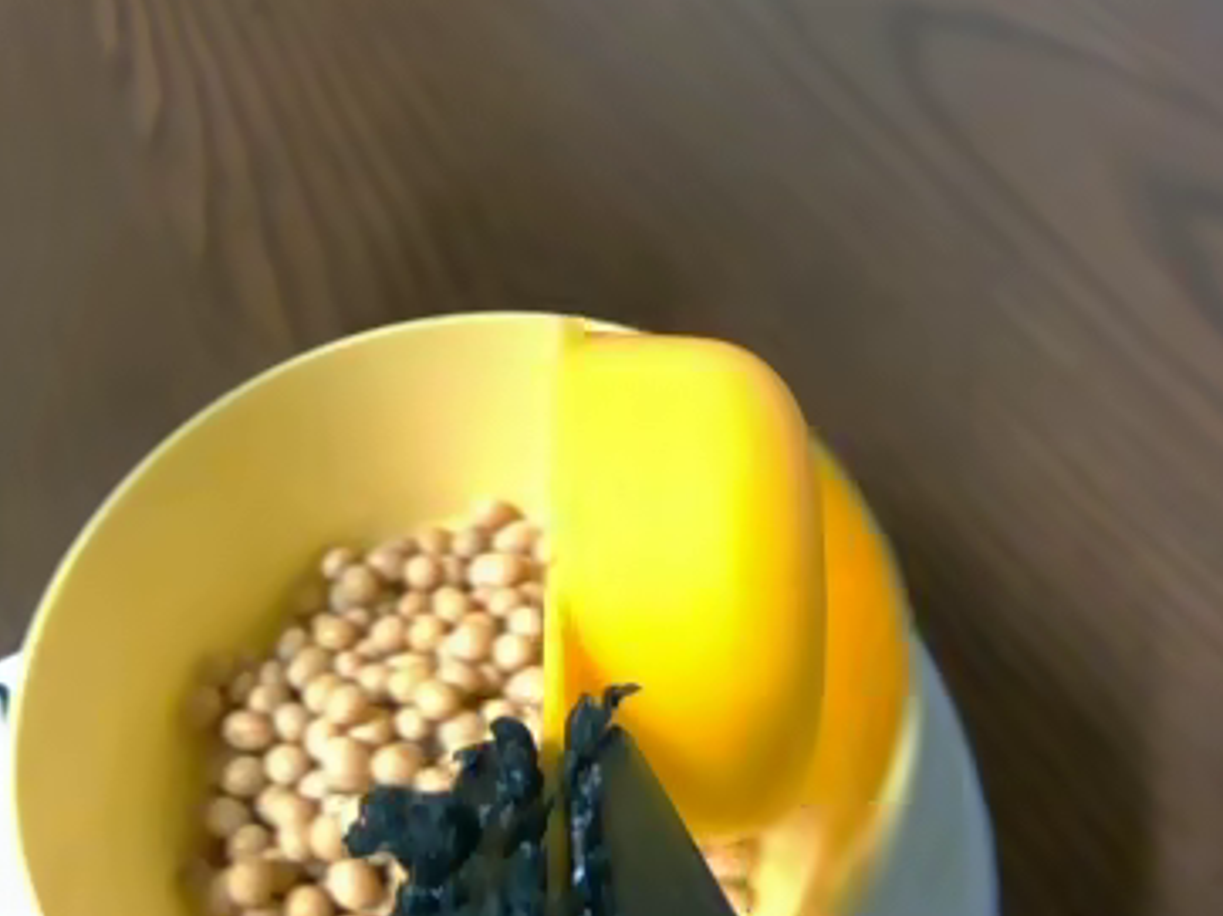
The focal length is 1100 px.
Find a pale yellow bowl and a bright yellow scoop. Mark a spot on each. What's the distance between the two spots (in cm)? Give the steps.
Pale yellow bowl: pixel (383, 434), depth: about 19.1 cm
Bright yellow scoop: pixel (684, 579), depth: about 10.8 cm
Gap in the image plane: about 4.2 cm
Depth gap = 19.1 - 10.8 = 8.3 cm
Straight-line distance = sqrt(gap in the image plane^2 + depth gap^2) = sqrt(4.2^2 + 8.3^2) = 9.3 cm
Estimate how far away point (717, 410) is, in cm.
11.7
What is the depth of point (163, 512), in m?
0.173
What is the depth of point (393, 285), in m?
0.316
